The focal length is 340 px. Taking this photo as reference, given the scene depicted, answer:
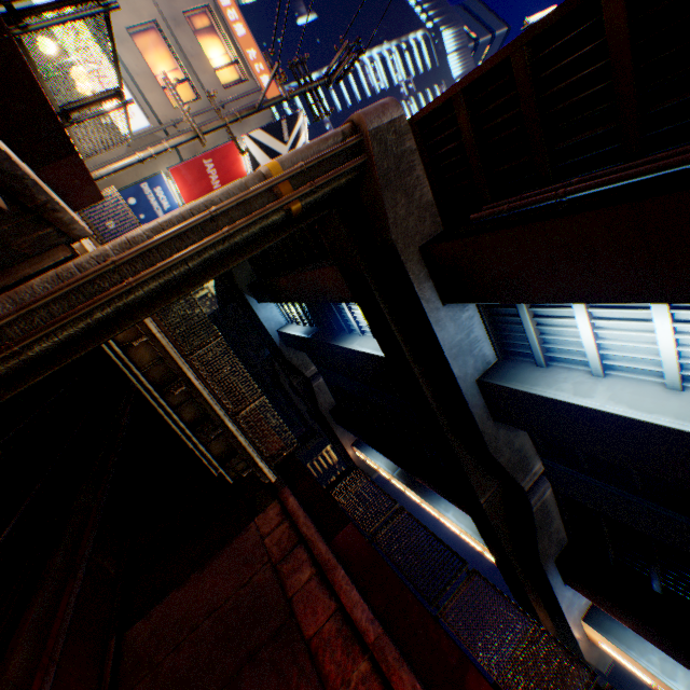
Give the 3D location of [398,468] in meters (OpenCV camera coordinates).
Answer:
(5.34, 12.34, 34.50)

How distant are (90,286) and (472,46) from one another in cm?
8981

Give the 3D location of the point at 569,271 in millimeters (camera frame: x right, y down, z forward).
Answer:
(4994, -1641, 7664)

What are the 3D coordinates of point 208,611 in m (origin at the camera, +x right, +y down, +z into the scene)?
(-3.67, 7.18, 9.29)

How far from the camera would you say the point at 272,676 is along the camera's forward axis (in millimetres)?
7137

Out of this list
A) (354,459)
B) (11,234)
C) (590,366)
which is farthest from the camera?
(354,459)

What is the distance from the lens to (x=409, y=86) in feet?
184

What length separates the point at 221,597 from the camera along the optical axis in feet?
31.1

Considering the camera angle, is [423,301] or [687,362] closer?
[687,362]

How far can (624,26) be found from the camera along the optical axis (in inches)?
232

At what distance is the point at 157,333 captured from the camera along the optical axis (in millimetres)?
10297

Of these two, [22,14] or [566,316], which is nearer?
[22,14]

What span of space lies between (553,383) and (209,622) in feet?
39.1

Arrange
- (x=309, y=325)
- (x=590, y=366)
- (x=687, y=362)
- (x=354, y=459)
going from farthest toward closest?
(x=354, y=459) > (x=309, y=325) > (x=590, y=366) > (x=687, y=362)

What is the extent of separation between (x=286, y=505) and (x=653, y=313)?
36.8 ft

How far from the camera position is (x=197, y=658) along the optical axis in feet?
27.2

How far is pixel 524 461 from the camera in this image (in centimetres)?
1484

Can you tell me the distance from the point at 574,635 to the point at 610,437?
16.6 metres

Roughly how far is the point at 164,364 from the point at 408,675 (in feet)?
36.4

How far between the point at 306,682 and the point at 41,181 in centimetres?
1041

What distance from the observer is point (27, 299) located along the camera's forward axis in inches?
288

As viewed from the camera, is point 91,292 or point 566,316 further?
point 566,316

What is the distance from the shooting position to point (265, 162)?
21.9 m
